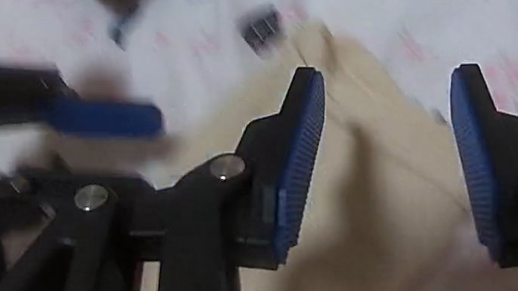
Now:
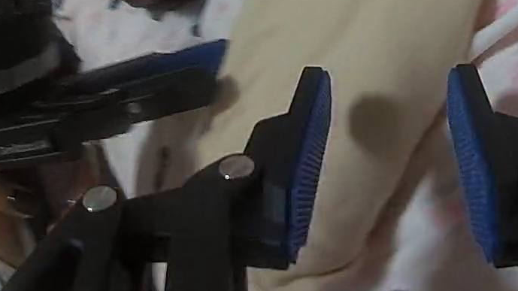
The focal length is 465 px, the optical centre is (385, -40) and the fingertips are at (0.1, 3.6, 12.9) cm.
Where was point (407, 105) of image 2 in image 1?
[389, 256]
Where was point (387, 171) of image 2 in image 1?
out of view
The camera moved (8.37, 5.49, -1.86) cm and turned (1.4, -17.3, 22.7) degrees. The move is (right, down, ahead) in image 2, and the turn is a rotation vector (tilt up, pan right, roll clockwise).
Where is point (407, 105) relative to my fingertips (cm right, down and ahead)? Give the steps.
Match in image 1: (389, 256)
Lens distortion: too large to triangulate
Depth by eye ≈ 14.7 cm
Right of the camera ≈ 0.7 cm
Down from the camera ≈ 4.8 cm
From the fingertips = (right, down, depth) - fingertips = (0.7, 4.8, 14.7) - (0.1, 3.6, 12.9) = (0.6, 1.2, 1.8) cm
Would closing now pinch that exact spot? maybe
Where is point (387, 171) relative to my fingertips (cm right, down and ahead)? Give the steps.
Match in image 1: out of view, so can't triangulate
Depth by eye ≈ 14.0 cm
Right of the camera ≈ 0.1 cm
Down from the camera ≈ 6.9 cm
From the fingertips = (right, down, depth) - fingertips = (0.1, 6.9, 14.0) - (0.1, 3.6, 12.9) = (0.0, 3.3, 1.1) cm
Would closing now pinch that exact spot? no
